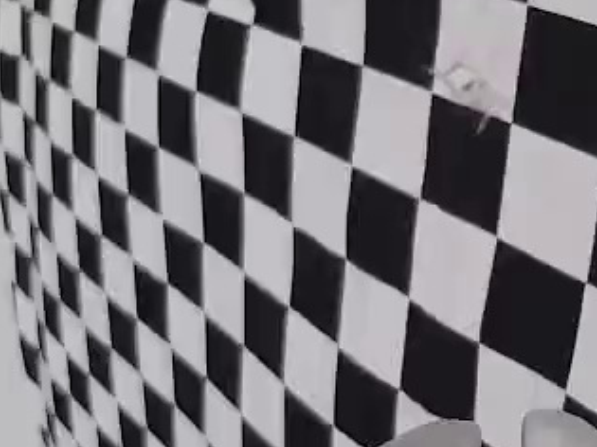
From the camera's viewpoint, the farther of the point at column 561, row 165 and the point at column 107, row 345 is the point at column 107, row 345.
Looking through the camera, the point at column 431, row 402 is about 0.20 meters away.
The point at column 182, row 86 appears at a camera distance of 0.26 meters.
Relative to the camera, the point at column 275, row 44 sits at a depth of 0.22 meters.
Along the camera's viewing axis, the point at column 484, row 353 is 0.18 meters out.
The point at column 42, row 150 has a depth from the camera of 0.35 meters.
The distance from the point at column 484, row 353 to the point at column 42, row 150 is 0.22 meters.
